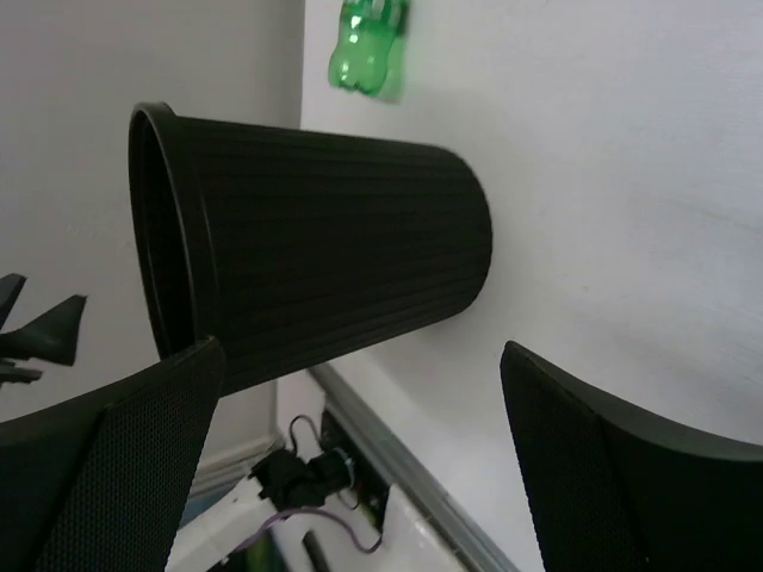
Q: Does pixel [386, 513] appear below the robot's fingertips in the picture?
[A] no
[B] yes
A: B
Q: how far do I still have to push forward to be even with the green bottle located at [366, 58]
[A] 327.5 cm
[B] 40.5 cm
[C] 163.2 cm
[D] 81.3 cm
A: B
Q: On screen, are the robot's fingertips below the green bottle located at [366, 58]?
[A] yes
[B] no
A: A
